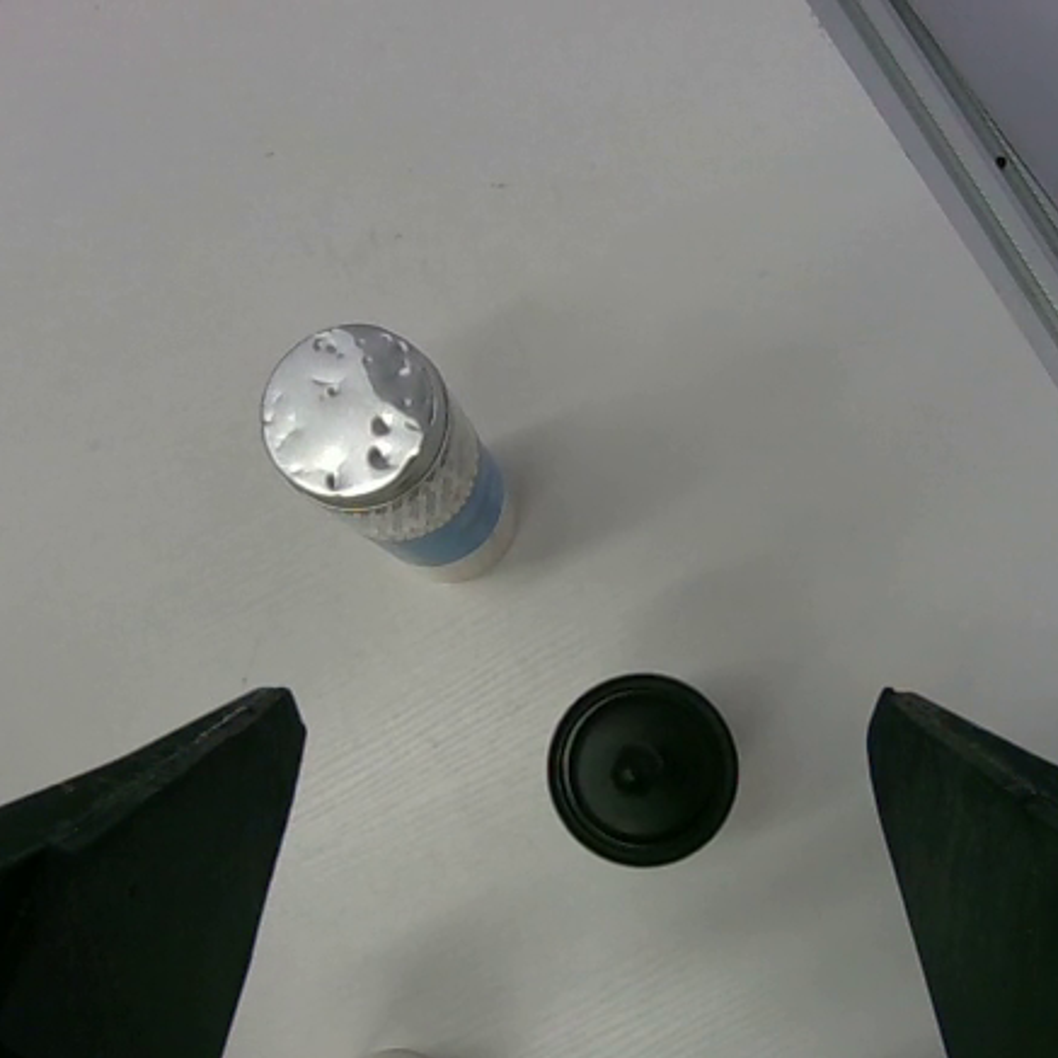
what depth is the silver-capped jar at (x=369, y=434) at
289 millimetres
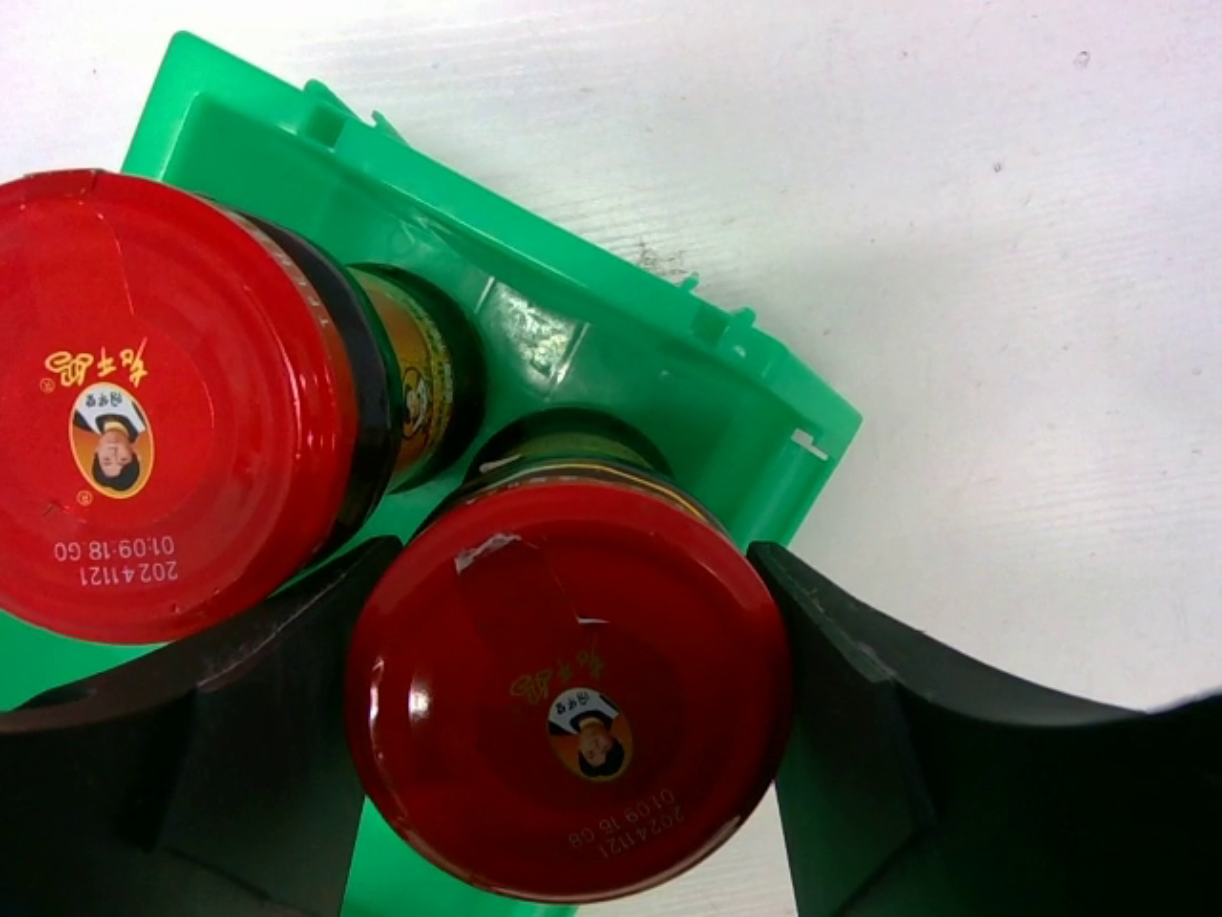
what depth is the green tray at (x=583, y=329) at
227 millimetres
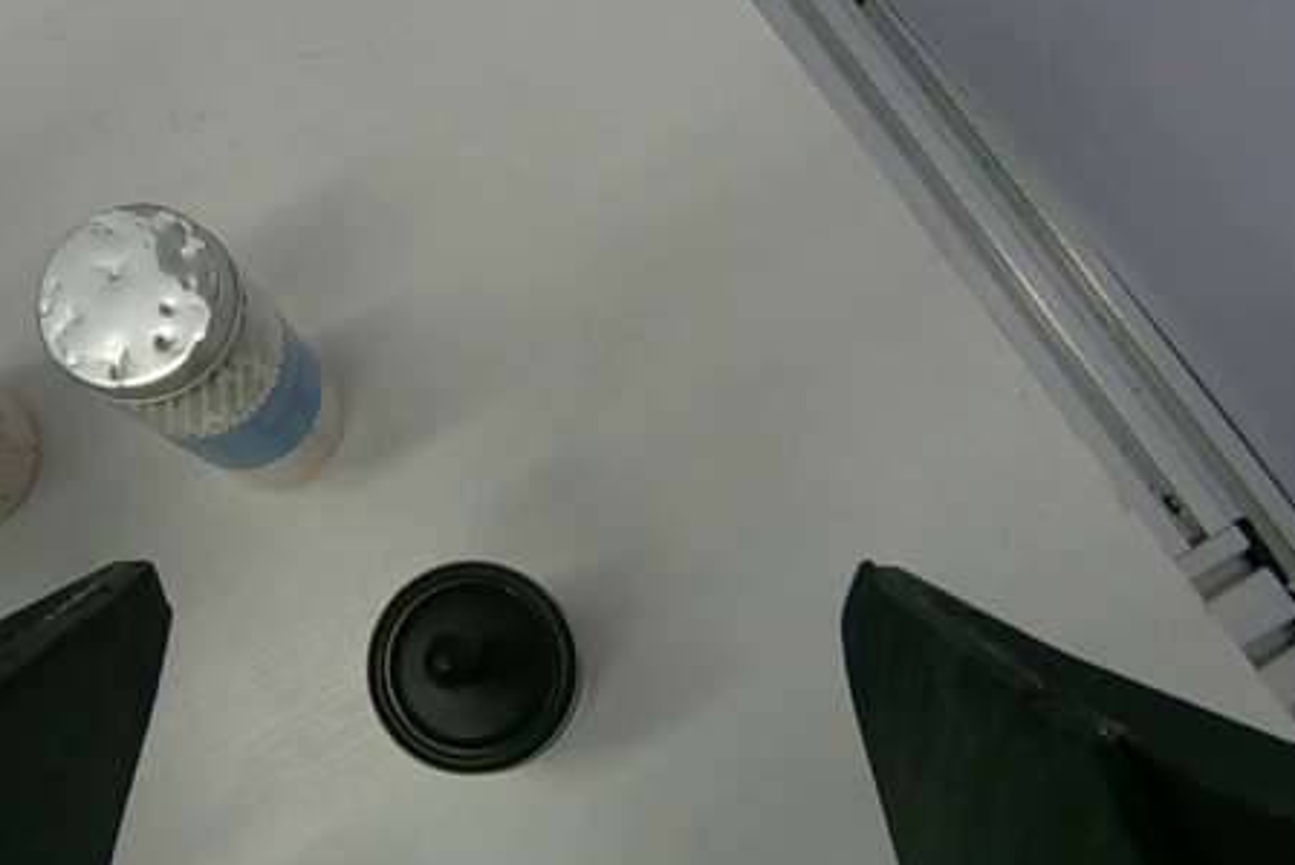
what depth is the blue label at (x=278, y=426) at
394 millimetres
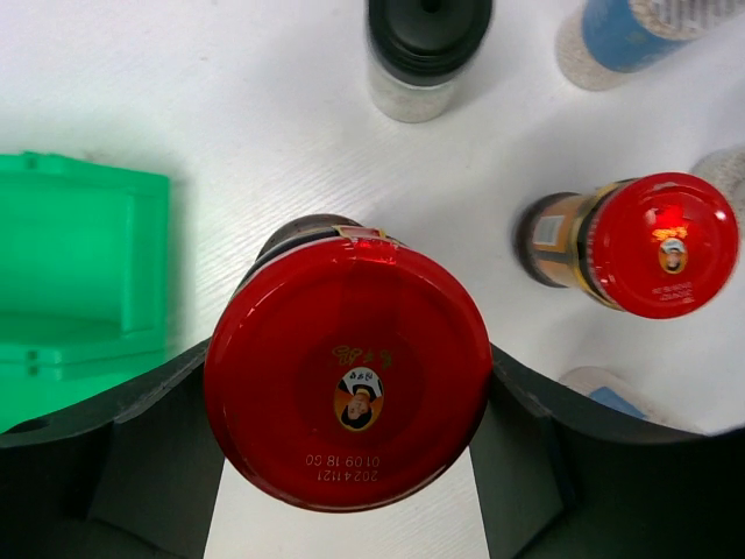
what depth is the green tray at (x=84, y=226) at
330 millimetres
